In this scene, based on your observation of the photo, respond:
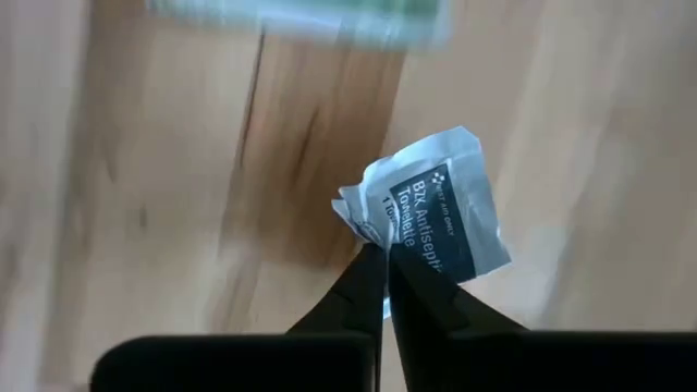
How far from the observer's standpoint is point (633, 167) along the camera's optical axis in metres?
0.135

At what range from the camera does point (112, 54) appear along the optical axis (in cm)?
9.4

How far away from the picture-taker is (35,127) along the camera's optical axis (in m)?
0.094

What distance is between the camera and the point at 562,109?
0.125m

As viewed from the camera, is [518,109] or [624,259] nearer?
[518,109]

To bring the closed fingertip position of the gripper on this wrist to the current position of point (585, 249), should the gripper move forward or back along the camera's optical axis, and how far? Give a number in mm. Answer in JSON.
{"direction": "forward", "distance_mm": 29}

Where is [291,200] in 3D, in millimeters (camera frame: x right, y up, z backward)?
(-20, -1, -111)

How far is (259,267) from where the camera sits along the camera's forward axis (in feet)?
0.371

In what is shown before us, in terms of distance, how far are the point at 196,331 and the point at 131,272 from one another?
27 mm

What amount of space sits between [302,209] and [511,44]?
8.8 centimetres

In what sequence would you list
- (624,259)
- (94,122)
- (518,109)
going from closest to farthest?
1. (94,122)
2. (518,109)
3. (624,259)

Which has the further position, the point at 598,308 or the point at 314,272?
the point at 598,308

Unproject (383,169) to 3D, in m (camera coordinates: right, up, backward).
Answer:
(0.008, 0.008, -0.101)

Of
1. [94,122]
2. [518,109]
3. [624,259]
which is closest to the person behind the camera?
[94,122]

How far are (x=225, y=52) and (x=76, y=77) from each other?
0.040 metres

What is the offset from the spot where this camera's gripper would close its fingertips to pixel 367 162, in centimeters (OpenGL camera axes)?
(-0.6, 2.9, -0.5)

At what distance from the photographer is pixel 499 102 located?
119mm

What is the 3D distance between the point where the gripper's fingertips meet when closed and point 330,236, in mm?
20

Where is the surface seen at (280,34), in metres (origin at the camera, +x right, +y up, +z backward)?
(-0.021, 0.047, -0.102)

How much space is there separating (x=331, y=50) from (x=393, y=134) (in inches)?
1.26

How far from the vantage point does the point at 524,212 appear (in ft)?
0.424

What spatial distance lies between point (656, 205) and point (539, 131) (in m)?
0.064

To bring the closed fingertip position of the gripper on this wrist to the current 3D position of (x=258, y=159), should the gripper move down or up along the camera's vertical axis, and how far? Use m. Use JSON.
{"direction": "up", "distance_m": 0.030}

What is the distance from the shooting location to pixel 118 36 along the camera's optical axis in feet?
0.308

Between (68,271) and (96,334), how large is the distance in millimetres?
21

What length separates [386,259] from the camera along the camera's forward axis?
0.093 metres

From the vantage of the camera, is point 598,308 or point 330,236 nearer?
point 330,236
